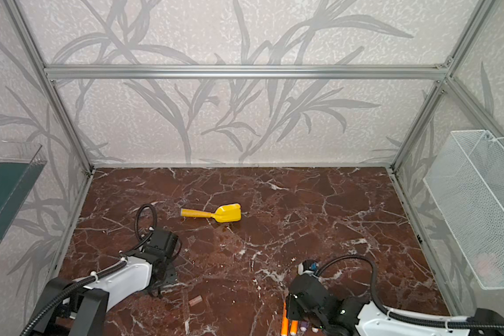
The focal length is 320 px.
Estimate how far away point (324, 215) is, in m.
1.095
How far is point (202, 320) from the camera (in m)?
0.873
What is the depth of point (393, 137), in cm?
118.9
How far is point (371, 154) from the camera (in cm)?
125.5
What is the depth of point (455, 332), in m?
0.473
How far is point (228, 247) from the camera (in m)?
1.018
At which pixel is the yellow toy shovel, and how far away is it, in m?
(228, 212), 1.102 m
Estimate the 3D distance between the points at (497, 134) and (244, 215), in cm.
70.6
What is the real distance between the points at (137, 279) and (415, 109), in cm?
103.9
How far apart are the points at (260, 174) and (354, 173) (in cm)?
35.6
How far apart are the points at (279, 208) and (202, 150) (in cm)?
36.7
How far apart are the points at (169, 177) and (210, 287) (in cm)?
46.4
